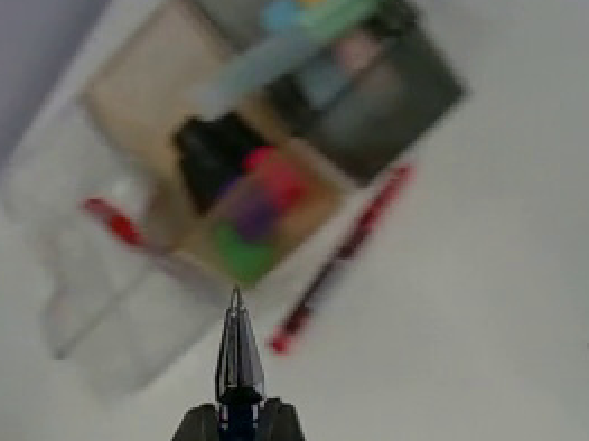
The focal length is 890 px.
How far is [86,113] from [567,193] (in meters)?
0.274

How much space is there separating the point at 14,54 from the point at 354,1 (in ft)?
1.030

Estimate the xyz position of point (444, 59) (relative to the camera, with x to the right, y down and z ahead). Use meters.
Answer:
(0.070, -0.075, 0.428)

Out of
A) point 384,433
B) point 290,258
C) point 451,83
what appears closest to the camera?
point 384,433

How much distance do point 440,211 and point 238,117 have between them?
0.496 ft

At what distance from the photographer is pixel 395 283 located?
42.3cm

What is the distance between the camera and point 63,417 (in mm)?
514

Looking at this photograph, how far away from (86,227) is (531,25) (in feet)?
0.985

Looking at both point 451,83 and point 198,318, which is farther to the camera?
point 198,318

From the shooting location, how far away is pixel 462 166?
432mm

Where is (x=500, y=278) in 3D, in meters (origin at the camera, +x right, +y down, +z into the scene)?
(0.091, 0.026, 0.393)

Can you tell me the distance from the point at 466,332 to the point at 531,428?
5.4 cm

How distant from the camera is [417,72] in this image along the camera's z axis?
42.3 cm

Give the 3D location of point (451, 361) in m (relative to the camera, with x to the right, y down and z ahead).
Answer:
(0.069, 0.062, 0.388)

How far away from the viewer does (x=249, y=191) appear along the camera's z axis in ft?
1.406

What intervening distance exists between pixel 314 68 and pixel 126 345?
0.588ft

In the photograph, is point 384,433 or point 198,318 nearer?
point 384,433

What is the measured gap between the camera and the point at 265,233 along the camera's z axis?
45.4 centimetres

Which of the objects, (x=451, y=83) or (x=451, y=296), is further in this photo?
(x=451, y=83)

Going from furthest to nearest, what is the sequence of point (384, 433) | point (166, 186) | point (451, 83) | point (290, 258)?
point (166, 186), point (290, 258), point (451, 83), point (384, 433)

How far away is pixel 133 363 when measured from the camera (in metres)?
0.469

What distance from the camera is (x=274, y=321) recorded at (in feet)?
1.490

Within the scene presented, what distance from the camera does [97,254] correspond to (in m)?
0.561
